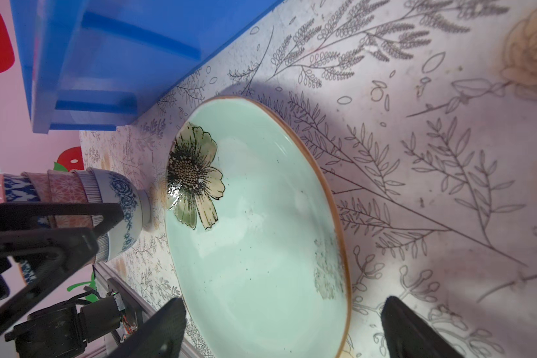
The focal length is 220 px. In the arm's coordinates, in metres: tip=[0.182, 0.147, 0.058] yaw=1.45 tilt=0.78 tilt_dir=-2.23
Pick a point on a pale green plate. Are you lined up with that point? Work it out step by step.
Pale green plate: at (262, 273)
Going straight down, the gripper lands at: (322, 279)
Gap right in the picture ≈ -0.053 m
Gap up in the picture ≈ -0.014 m (measured parallel to the ground, though from here the point appears above the landing spot)
Picture right, in the arm's axes = (cos(yaw), sin(yaw)) = (cos(1.45), sin(1.45)) = (0.121, 0.993)
Picture up, in the arm's axes = (-sin(yaw), cos(yaw)) = (-0.993, 0.121)
Move = gap right × picture right + gap up × picture up = -0.053 × (0.121, 0.993) + (-0.014) × (-0.993, 0.121) = (0.007, -0.054) m
New position = tip + move = (0.182, 0.147) + (0.007, -0.054) = (0.189, 0.093) m
Distance to move = √(0.007² + (-0.054)²) = 0.054 m
Lined up (within 0.02 m)? 0.054 ≥ 0.02, so no
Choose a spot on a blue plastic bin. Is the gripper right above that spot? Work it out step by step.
Blue plastic bin: at (108, 50)
Going straight down, the gripper lands at: (322, 279)
Gap right in the picture ≈ -0.128 m
Gap up in the picture ≈ 0.130 m
Picture right, in the arm's axes = (cos(yaw), sin(yaw)) = (cos(1.45), sin(1.45)) = (0.121, 0.993)
Picture up, in the arm's axes = (-sin(yaw), cos(yaw)) = (-0.993, 0.121)
Move = gap right × picture right + gap up × picture up = -0.128 × (0.121, 0.993) + 0.130 × (-0.993, 0.121) = (-0.145, -0.111) m
New position = tip + move = (0.182, 0.147) + (-0.145, -0.111) = (0.037, 0.036) m
Distance to move = √((-0.145)² + (-0.111)²) = 0.183 m
Lined up (within 0.02 m)? 0.183 ≥ 0.02, so no
